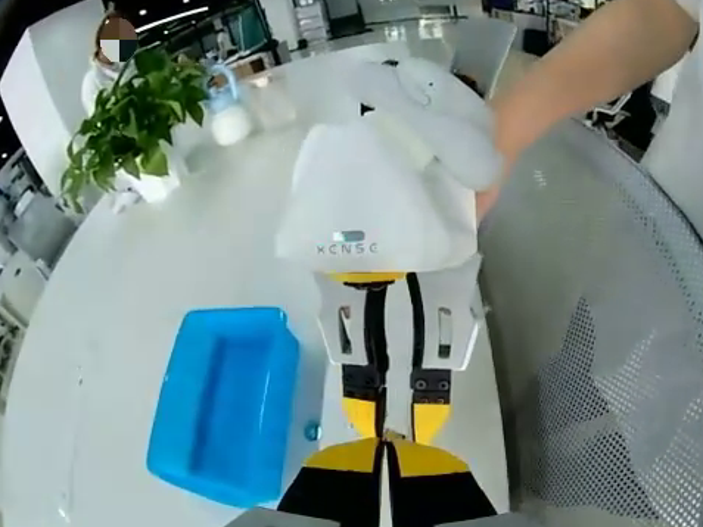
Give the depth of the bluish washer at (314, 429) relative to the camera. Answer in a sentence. The depth at the bluish washer at (314, 429) is 23.9 centimeters.
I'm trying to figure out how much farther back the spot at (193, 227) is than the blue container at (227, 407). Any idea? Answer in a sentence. The spot at (193, 227) is farther from the camera than the blue container at (227, 407) by 22.8 centimeters.
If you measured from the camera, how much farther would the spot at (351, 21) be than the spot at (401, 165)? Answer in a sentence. The spot at (351, 21) is more remote from the camera than the spot at (401, 165) by 398.1 centimeters.
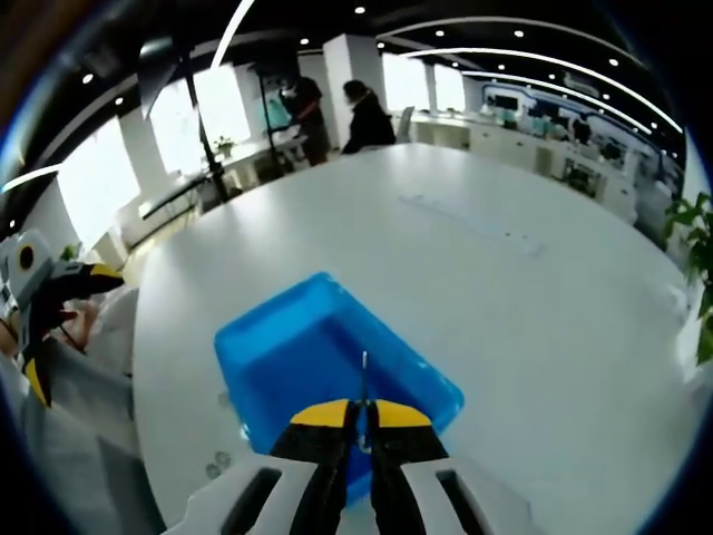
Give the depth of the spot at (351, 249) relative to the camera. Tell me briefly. The depth at the spot at (351, 249) is 34.4 centimeters.
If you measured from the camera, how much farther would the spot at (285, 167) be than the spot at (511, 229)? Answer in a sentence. The spot at (285, 167) is more remote from the camera than the spot at (511, 229) by 166.8 centimeters.
